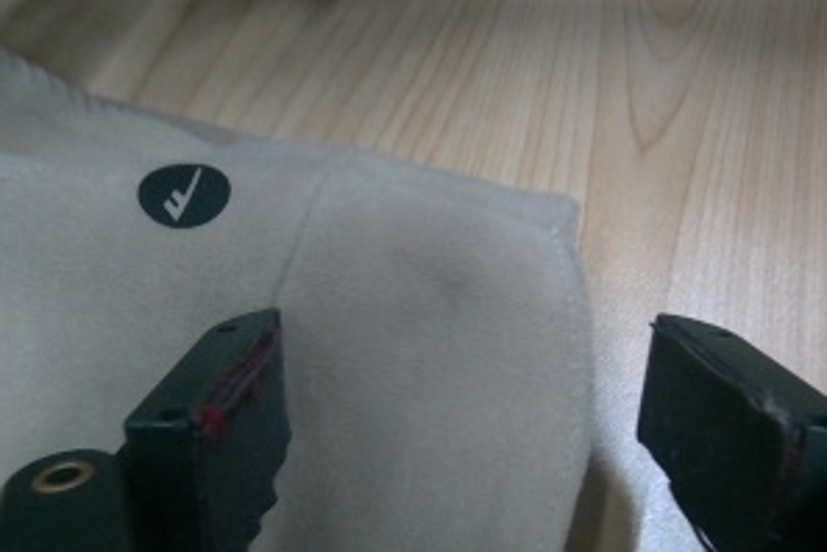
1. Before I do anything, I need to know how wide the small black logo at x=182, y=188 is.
Roughly 1.4 cm.
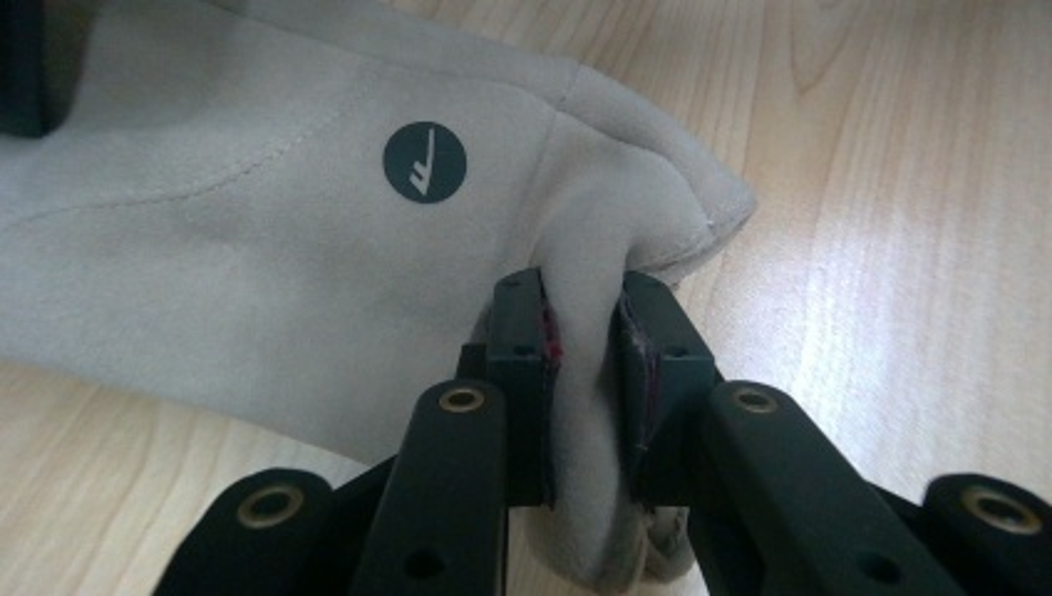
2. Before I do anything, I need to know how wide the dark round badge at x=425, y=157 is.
Roughly 2.0 cm.
